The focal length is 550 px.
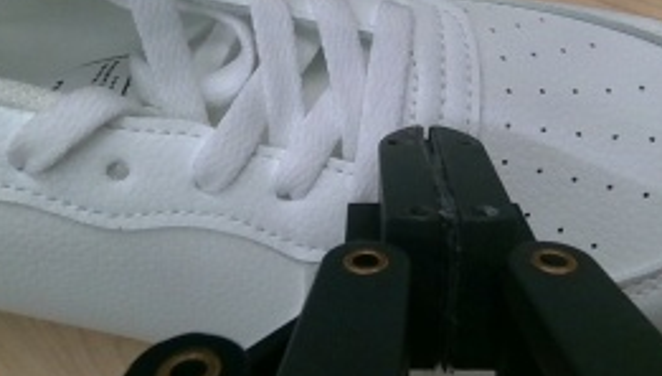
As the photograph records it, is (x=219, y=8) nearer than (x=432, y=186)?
No

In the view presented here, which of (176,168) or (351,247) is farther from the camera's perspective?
(176,168)

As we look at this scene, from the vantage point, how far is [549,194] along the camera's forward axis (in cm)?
11.8

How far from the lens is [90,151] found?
0.363ft

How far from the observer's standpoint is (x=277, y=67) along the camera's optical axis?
0.12m

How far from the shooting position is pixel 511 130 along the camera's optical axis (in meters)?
0.12

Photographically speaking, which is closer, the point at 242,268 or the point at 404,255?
the point at 404,255

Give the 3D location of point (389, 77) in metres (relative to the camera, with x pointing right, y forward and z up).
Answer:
(0.013, 0.121, 0.025)

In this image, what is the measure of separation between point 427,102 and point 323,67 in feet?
0.08

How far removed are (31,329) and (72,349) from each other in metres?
0.02

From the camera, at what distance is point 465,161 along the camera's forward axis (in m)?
0.09

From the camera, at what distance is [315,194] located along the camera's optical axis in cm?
10.9

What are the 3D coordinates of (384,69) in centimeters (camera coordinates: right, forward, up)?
(1.2, 12.1, 2.6)

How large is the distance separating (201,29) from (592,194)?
0.10 meters

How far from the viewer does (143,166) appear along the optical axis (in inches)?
4.34

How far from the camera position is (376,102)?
0.12 meters
